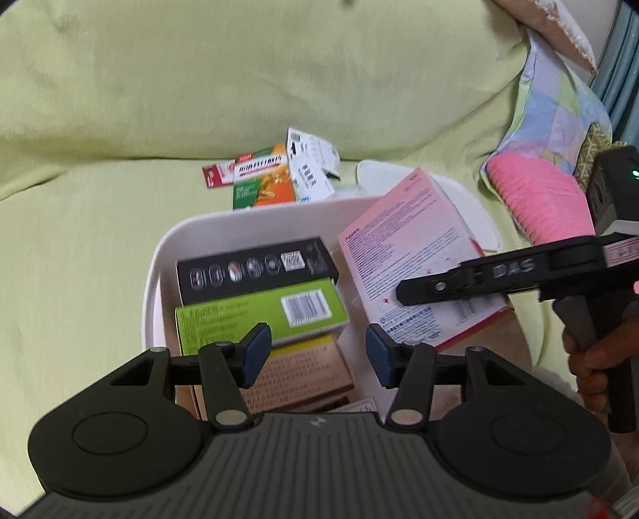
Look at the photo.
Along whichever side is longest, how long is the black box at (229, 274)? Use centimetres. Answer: Around 12.2 cm, longest side.
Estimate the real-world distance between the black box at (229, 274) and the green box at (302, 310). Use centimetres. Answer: Somewhere around 6.1 cm.
